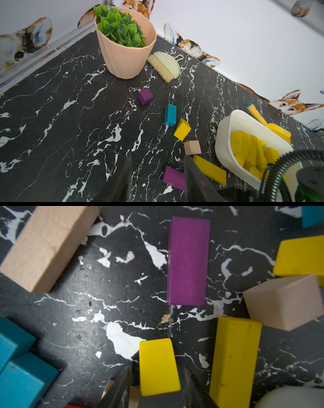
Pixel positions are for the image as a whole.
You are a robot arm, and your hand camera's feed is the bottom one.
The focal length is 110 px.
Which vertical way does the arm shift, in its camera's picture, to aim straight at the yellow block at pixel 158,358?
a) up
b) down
a
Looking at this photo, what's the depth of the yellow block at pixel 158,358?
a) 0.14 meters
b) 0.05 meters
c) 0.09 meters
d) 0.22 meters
c
